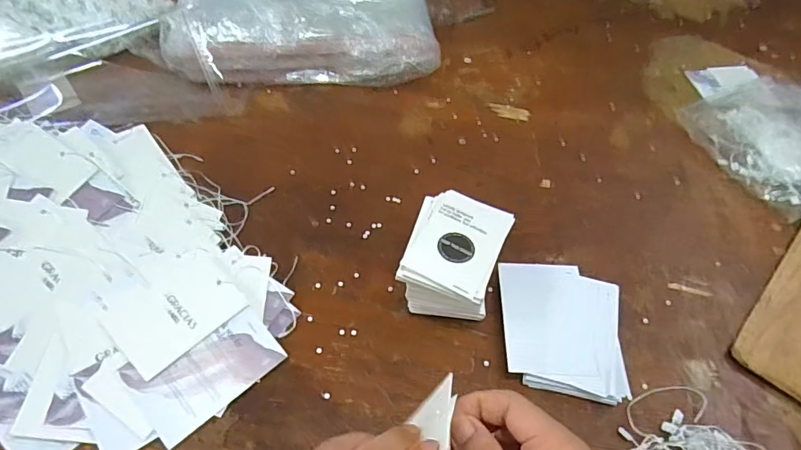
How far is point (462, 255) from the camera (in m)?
0.384
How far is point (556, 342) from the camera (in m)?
0.397
